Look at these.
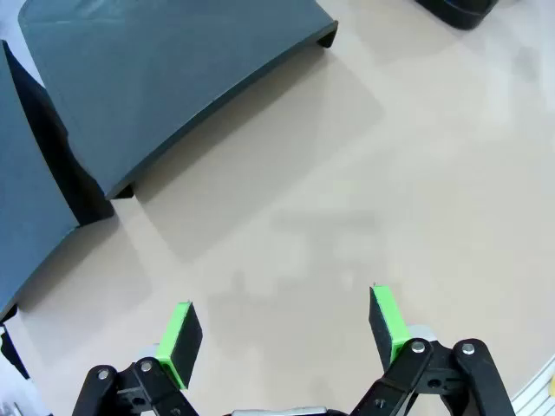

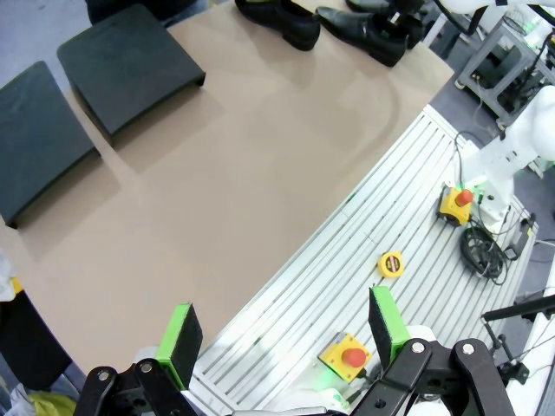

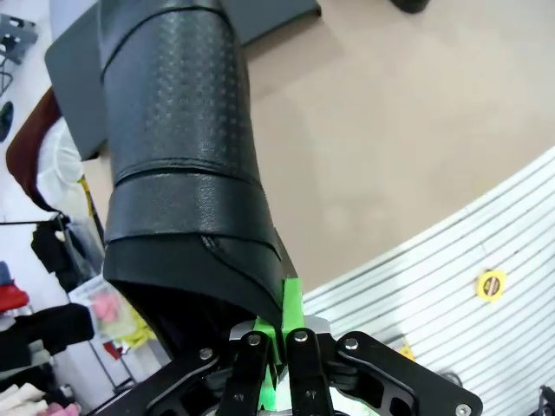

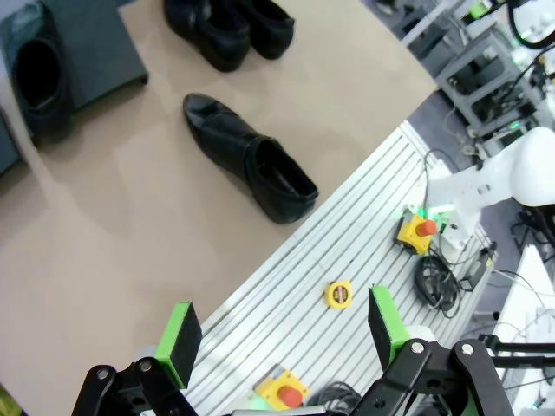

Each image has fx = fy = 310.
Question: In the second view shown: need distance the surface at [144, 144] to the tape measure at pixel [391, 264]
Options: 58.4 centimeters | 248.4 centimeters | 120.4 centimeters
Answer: 58.4 centimeters

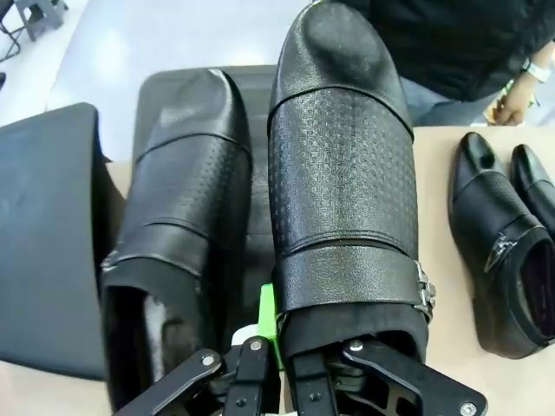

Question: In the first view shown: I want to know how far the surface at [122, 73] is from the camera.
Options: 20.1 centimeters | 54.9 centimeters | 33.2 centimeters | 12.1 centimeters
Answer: 20.1 centimeters

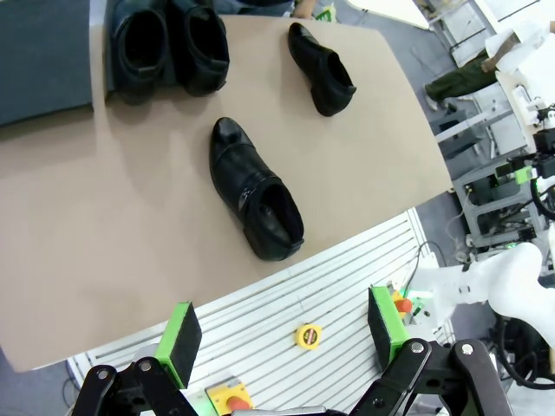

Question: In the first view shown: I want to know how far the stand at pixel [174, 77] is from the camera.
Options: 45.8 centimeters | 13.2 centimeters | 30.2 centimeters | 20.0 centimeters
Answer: 20.0 centimeters

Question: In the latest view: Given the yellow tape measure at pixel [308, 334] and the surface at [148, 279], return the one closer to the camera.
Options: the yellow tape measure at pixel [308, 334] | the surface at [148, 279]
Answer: the surface at [148, 279]

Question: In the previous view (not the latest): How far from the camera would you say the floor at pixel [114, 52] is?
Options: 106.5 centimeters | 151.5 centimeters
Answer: 151.5 centimeters

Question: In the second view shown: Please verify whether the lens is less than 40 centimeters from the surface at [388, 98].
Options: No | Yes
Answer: No

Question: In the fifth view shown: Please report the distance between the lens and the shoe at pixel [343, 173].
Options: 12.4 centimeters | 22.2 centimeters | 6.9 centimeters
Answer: 12.4 centimeters

